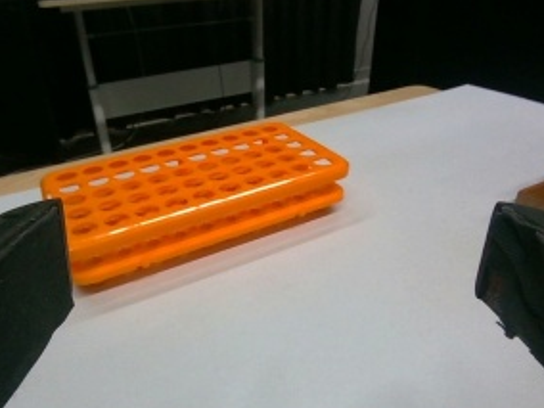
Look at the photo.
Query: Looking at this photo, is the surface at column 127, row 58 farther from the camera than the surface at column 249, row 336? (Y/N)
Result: Y
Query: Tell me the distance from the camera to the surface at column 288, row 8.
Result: 7.8 feet
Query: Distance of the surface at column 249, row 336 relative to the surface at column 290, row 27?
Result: 8.0 feet
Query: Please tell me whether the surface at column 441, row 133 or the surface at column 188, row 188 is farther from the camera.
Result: the surface at column 441, row 133
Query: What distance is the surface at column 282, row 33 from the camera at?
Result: 7.9 feet
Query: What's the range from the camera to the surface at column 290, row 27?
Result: 8.0 feet
